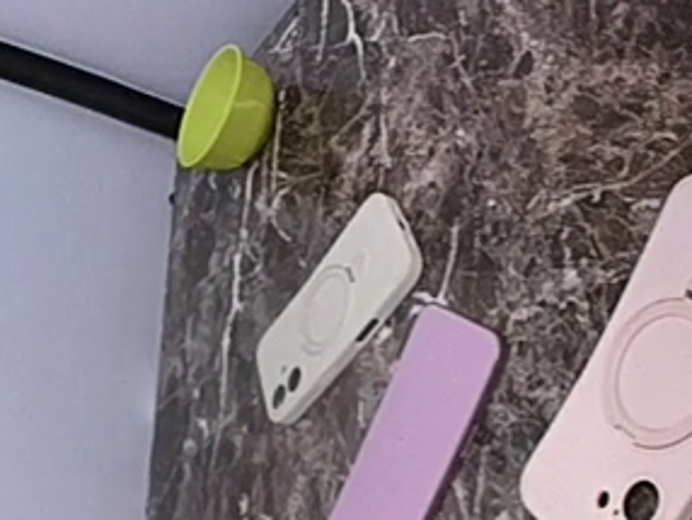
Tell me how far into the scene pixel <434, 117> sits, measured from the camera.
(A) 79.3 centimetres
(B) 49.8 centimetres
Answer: (B) 49.8 centimetres
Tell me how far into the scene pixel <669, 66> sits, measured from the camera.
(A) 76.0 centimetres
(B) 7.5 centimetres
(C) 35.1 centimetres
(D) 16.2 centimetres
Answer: (C) 35.1 centimetres
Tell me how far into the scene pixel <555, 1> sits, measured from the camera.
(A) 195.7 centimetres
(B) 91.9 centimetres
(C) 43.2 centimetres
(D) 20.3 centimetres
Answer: (C) 43.2 centimetres
